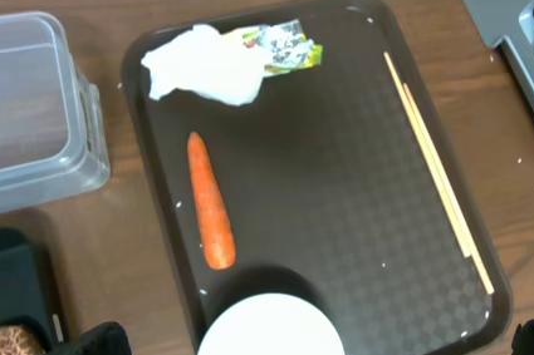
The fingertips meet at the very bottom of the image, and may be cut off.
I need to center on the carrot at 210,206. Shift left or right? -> It's left for the carrot at 210,206.
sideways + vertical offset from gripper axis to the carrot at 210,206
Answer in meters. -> Go 0.104 m left and 0.099 m down.
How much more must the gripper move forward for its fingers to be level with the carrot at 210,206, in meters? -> Around 0.262 m forward.
